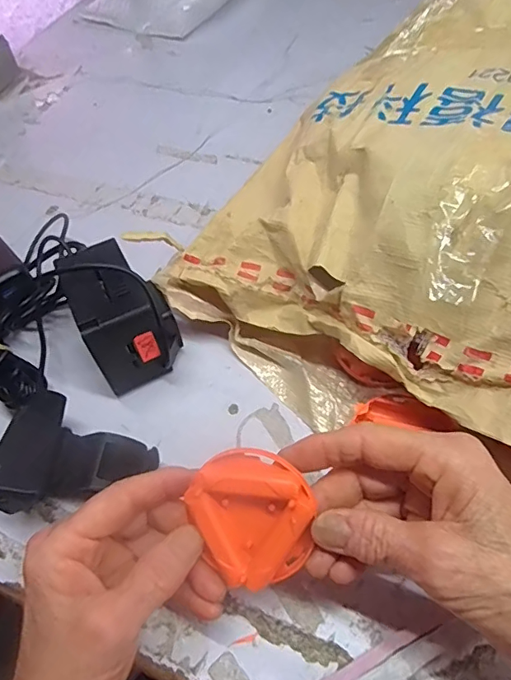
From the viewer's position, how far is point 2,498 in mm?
270

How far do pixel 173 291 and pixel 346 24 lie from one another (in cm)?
51.4

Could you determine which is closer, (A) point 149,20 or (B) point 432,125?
(B) point 432,125

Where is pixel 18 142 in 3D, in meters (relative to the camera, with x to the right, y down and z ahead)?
(-0.260, -0.216, 0.547)

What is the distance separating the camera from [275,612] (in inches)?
10.37

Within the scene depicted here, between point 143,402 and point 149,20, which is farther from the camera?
point 149,20

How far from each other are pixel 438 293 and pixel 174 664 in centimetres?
23.1

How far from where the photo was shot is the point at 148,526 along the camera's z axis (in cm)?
25.9

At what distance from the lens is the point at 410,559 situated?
0.197 meters

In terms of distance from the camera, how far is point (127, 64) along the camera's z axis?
619mm

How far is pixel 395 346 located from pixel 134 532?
0.568 feet

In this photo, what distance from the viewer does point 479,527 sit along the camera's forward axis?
0.191 metres

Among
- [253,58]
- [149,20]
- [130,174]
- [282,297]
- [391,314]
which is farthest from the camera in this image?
[149,20]

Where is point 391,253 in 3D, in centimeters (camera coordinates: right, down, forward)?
(7.6, -4.9, 28.1)

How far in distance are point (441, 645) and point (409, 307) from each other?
169 millimetres

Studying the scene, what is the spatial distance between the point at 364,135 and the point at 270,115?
258 mm

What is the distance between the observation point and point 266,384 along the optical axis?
1.133 ft

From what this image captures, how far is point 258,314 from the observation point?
0.339 metres

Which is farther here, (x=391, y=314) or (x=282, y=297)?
(x=282, y=297)

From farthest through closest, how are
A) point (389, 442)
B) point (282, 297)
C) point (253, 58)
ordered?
point (253, 58), point (282, 297), point (389, 442)

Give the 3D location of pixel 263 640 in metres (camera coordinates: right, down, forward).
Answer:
(0.004, 0.154, 0.257)

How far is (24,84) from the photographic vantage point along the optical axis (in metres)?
0.615

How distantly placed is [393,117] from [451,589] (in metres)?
0.269
